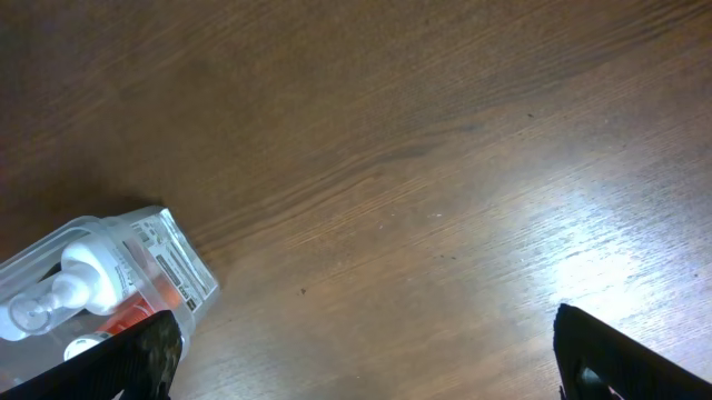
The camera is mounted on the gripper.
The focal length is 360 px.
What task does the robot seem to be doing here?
It isn't clear, but it may be about to handle the items at the left or the box they are in.
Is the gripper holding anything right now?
Nothing that can be seen
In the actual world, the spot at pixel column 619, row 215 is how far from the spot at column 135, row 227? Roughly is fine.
0.43 meters.
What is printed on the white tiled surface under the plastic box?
The surface under the box isn't white tile; it is brown and looks like wood.
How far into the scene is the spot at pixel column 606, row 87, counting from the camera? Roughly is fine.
0.31 meters.
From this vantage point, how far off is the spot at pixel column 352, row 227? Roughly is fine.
0.35 meters.
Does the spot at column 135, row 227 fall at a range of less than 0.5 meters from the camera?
Yes.
